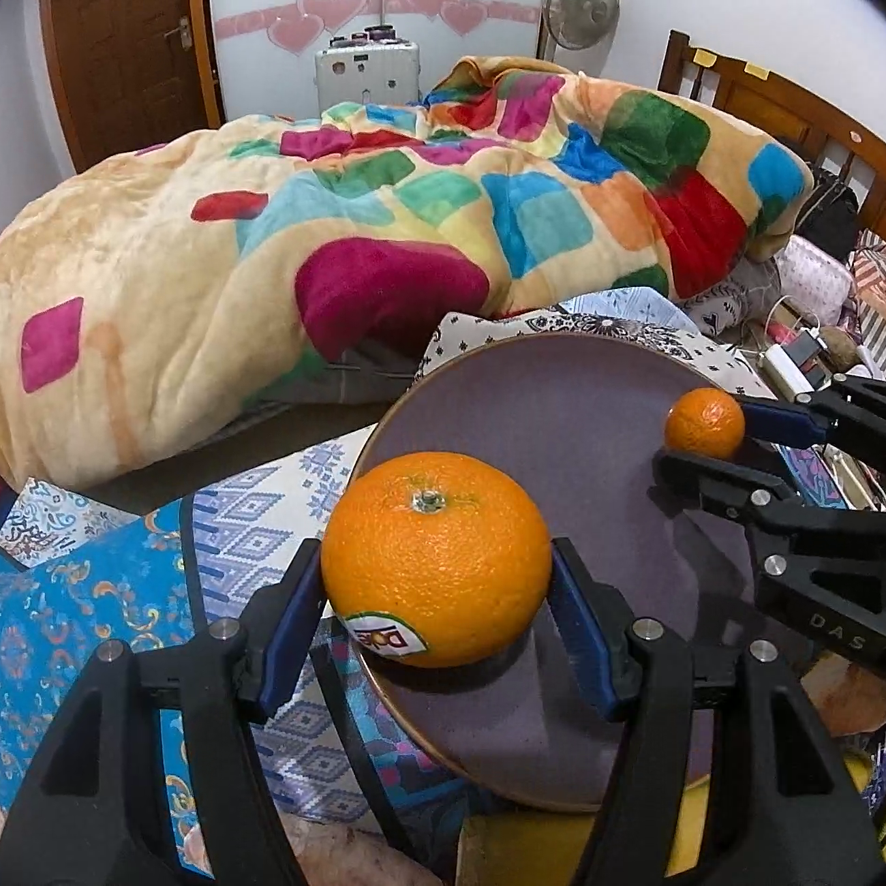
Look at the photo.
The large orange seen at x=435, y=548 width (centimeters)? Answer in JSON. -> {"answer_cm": 5.7}
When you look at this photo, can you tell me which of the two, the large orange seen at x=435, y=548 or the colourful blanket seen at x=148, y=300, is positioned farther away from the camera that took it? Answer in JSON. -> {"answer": "colourful blanket"}
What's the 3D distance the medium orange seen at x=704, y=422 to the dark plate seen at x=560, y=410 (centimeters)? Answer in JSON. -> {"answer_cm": 6.5}
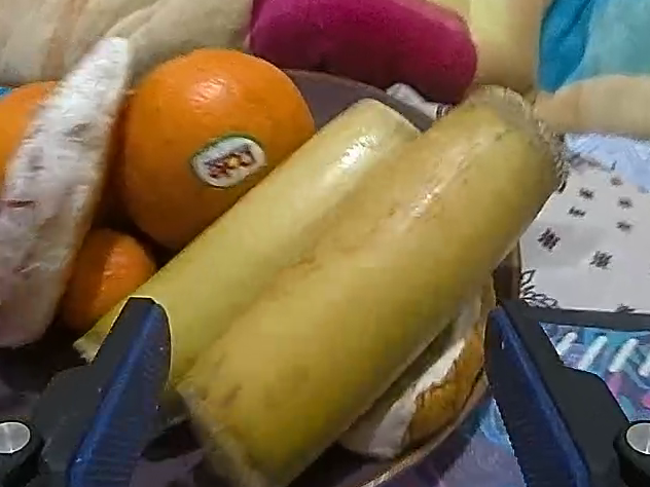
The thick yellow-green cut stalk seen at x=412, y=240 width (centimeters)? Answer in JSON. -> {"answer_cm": 3.3}
